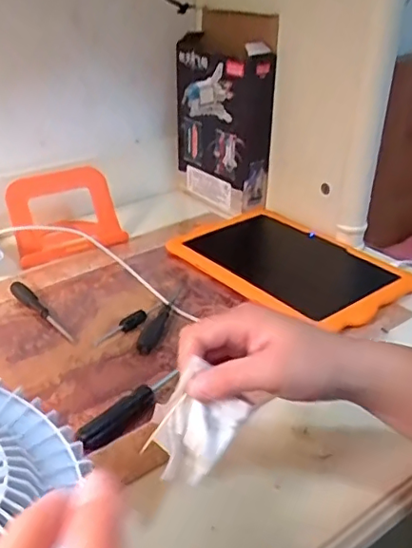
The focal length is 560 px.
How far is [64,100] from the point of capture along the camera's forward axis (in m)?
0.763

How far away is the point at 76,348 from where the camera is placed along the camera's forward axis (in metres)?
0.548

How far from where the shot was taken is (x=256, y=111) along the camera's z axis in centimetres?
78.2

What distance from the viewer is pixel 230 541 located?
368 mm

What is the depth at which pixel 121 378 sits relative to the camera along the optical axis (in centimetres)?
50.8

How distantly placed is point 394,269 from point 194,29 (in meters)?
0.443

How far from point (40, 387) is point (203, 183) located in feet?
1.532

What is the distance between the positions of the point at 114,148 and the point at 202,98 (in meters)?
0.149

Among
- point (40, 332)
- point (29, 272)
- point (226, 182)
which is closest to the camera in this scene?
point (40, 332)

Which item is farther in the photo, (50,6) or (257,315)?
(50,6)

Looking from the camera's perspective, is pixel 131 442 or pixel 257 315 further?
pixel 131 442

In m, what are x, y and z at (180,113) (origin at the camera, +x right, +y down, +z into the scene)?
(-0.039, -0.242, 0.858)

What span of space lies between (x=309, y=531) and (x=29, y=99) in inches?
24.16

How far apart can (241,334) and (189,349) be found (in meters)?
0.033

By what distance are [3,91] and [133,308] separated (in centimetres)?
32.8

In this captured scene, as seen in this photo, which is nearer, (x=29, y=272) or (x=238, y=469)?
(x=238, y=469)

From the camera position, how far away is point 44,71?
0.727 metres

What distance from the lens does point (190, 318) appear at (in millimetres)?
593

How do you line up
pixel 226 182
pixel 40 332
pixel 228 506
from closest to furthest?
pixel 228 506, pixel 40 332, pixel 226 182

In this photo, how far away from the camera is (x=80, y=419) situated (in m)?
0.463

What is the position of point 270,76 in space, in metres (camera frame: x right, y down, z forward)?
(0.083, -0.256, 0.744)

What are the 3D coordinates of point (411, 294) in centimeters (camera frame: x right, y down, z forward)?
(23.3, 2.4, 64.3)

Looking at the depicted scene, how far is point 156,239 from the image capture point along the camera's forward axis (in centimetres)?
75.2
